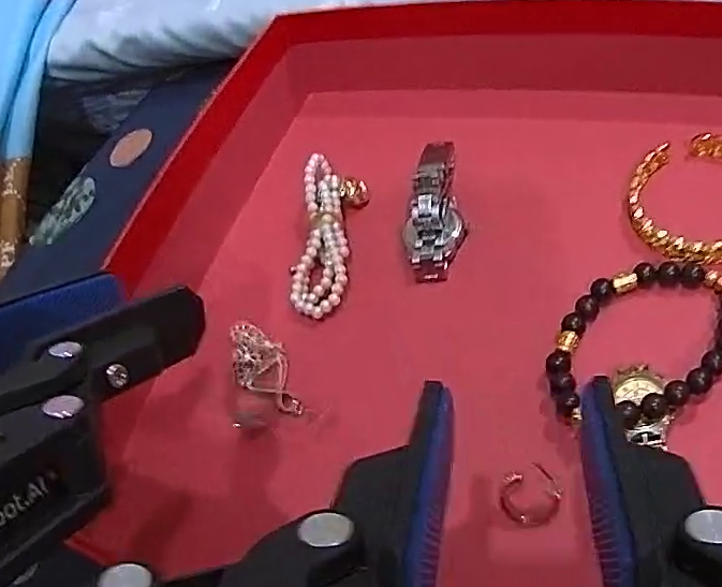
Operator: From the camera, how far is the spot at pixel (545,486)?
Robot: 18.3 centimetres
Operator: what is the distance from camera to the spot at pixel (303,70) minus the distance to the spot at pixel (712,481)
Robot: 15.2 centimetres
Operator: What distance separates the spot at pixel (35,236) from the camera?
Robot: 35.5 centimetres
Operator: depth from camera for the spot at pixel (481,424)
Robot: 20.1 centimetres
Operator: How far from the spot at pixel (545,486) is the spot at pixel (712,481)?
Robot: 4.9 centimetres
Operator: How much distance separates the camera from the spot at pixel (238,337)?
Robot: 25.2 centimetres
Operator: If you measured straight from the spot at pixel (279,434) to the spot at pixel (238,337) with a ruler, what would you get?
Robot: 4.5 centimetres
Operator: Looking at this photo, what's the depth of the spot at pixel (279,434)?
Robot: 22.4 centimetres
